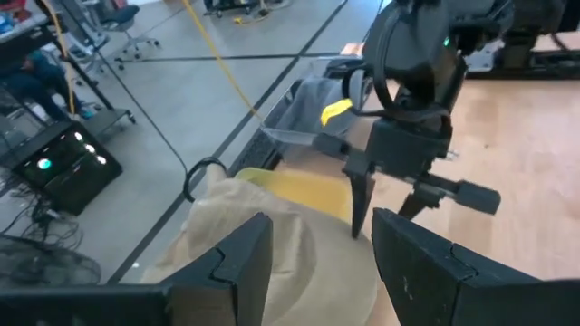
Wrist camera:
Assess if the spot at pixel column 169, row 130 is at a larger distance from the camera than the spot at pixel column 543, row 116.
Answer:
yes
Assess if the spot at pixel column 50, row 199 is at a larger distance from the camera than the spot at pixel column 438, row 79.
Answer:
yes
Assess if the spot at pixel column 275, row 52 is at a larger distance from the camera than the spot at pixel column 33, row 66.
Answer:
yes
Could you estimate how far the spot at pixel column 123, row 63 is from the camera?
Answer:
Somewhere near 13.4 ft.
